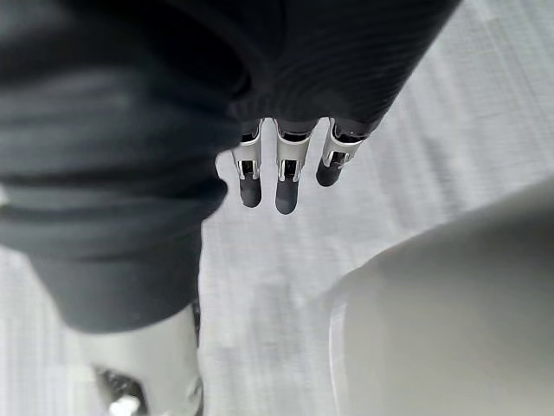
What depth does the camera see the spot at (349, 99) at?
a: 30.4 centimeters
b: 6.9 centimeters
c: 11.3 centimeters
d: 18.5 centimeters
b
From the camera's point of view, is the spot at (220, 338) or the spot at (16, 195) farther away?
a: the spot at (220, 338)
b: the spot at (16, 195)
a
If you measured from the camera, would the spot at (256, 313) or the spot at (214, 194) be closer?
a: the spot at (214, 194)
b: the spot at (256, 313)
a
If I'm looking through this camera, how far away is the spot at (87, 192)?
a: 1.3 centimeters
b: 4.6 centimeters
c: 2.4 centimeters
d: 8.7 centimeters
b
